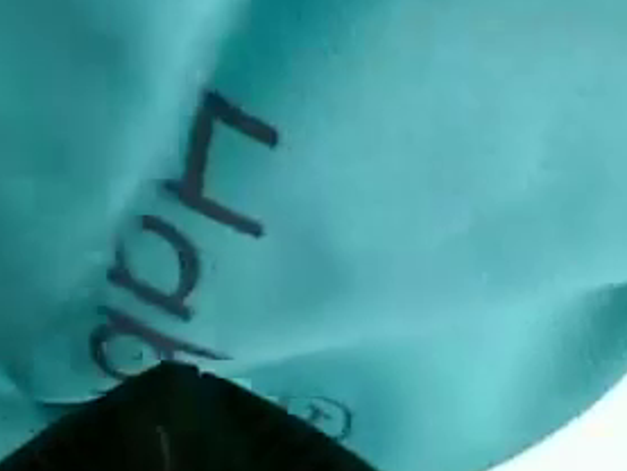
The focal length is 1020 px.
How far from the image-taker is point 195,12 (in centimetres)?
12.0

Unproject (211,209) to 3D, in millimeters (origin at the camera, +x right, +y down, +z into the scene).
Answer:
(-13, -3, 134)

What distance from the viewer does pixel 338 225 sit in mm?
135

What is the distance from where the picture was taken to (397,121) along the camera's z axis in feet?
0.423

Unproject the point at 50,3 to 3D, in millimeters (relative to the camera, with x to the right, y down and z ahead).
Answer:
(-31, -27, 118)

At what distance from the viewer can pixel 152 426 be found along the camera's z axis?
118 millimetres

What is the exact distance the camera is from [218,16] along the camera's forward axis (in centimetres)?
12.2

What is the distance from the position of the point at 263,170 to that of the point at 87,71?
26mm

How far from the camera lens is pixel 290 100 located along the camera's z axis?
129 millimetres

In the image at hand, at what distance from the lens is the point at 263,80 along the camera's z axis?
0.128m

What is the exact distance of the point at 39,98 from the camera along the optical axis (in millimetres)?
122

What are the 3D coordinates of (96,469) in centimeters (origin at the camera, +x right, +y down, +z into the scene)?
(-2.4, 2.5, 10.9)

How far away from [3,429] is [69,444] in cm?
3.9

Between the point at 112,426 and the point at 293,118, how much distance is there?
4.4 centimetres

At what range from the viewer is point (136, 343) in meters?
0.141

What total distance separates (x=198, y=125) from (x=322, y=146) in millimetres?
16

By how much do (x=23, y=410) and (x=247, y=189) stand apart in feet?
0.157
